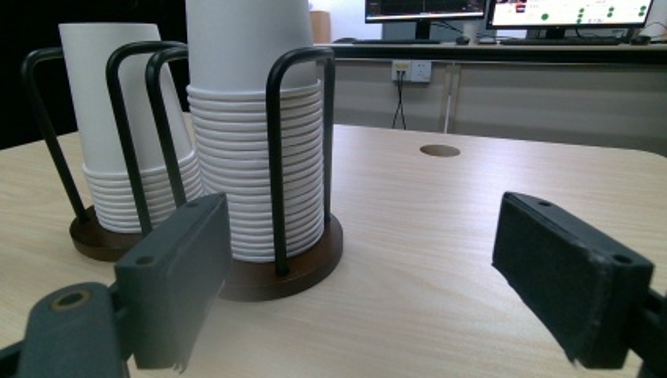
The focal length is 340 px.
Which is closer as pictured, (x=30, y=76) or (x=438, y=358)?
(x=438, y=358)

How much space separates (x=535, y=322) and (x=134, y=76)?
0.867 ft

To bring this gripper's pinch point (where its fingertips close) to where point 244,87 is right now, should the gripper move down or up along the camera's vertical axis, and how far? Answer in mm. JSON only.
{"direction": "up", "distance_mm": 55}

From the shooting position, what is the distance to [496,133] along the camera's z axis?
152.2 centimetres

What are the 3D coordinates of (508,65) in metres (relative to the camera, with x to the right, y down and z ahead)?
(0.727, -0.509, 1.405)

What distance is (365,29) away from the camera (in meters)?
2.003

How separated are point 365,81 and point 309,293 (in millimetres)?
1554

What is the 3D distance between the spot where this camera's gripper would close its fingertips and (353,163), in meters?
0.283

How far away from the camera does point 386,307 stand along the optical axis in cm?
18.5

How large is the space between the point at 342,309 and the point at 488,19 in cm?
183.4

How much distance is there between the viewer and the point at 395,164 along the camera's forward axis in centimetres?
38.4

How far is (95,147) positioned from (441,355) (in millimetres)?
233

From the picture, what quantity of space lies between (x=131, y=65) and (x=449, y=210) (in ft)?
0.821

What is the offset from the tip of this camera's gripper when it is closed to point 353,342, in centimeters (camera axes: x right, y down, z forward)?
(0.1, 6.8, 5.2)

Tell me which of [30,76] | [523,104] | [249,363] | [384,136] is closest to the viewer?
[249,363]

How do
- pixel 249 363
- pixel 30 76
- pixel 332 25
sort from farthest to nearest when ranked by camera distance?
pixel 332 25 > pixel 30 76 > pixel 249 363

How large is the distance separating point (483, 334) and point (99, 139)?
0.810 feet

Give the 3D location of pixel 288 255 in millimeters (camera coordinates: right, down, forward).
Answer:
(-27, 41, 206)

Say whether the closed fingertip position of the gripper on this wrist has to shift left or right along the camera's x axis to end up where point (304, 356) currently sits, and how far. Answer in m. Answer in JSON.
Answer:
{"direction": "left", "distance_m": 0.022}

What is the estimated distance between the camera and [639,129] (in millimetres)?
1321

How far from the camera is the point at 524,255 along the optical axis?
0.075 metres

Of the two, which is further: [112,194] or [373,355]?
[112,194]

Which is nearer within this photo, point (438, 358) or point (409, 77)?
point (438, 358)

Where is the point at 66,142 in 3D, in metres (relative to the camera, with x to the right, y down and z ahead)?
(-0.377, -0.065, 0.480)

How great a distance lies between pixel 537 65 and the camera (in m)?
1.369

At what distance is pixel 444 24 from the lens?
69.95 inches

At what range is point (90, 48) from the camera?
19.6 centimetres
